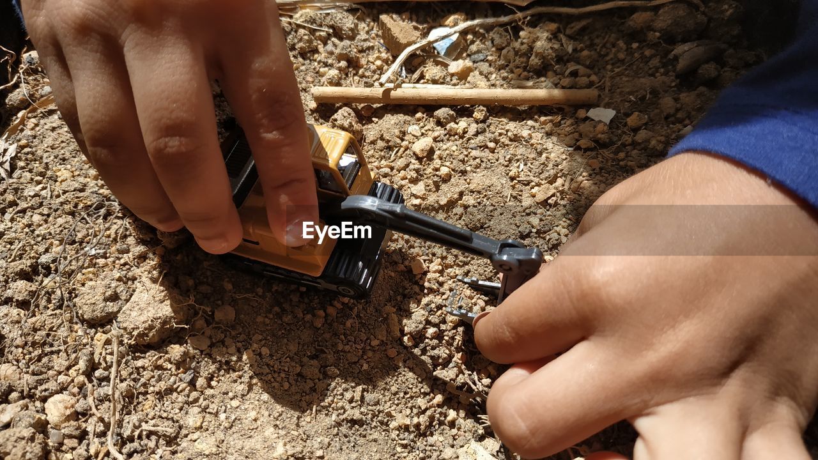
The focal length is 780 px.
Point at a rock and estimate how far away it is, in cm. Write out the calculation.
Position in the image: (151, 314)
Endpoints: (123, 328), (177, 299)
Size in the image = √((177 − 123)² + (328 − 299)²) = 61 px
Physical size ≈ 1.5 cm
Distance = focal length × physical size ÷ size in the image = 780 × 1.5 ÷ 61 = 19.2 cm
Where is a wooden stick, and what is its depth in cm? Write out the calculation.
Position in the image: (452, 96)
Endpoints: (312, 96), (597, 98)
Size in the image = √((597 − 312)² + (98 − 96)²) = 285 px
Physical size ≈ 7.9 cm
Distance = focal length × physical size ÷ size in the image = 780 × 7.9 ÷ 285 = 21.6 cm
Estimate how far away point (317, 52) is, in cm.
23.0
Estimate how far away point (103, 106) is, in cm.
15.7
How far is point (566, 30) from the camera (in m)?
0.23
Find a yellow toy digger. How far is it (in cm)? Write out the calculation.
Position in the image: (356, 209)
Endpoints: (234, 194), (536, 270)
Size in the image = √((536 − 234)² + (270 − 194)²) = 311 px
Physical size ≈ 7.3 cm
Distance = focal length × physical size ÷ size in the image = 780 × 7.3 ÷ 311 = 18.3 cm
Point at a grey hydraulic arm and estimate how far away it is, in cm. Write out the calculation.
Position in the image: (445, 236)
Endpoints: (322, 206), (535, 273)
Size in the image = √((535 − 322)² + (273 − 206)²) = 223 px
Physical size ≈ 4.9 cm
Distance = focal length × physical size ÷ size in the image = 780 × 4.9 ÷ 223 = 17.1 cm
